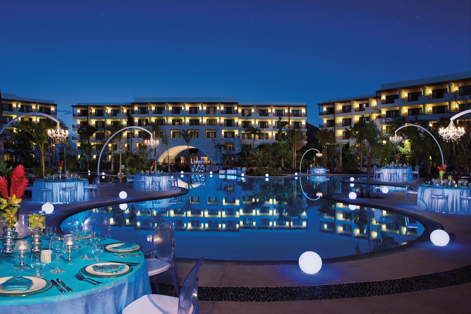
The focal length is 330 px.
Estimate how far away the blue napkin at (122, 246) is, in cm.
375.6
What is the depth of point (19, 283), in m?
2.629
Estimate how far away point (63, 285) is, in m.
2.703
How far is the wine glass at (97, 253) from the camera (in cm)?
328.7
